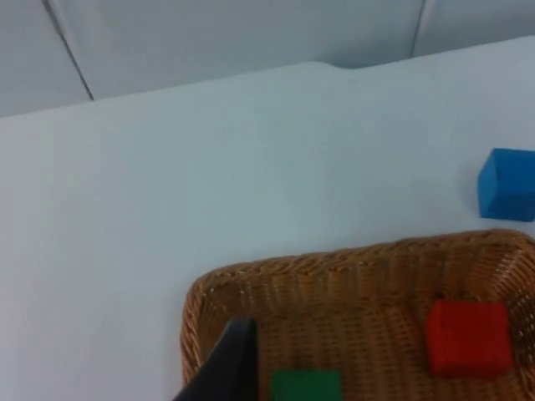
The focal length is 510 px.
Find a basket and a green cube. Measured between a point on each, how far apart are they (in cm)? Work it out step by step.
Basket: pixel (201, 301), depth ≈ 40.2 cm
Green cube: pixel (307, 386), depth ≈ 36.6 cm
Offset in the image plane ≈ 9.7 cm
Depth offset = 40.2 - 36.6 = 3.6 cm
Distance = sqrt(offset in the image plane^2 + depth offset^2) = sqrt(9.7^2 + 3.6^2) = 10.3 cm
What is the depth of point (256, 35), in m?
0.575
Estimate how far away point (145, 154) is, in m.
0.560
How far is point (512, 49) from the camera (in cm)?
62.3
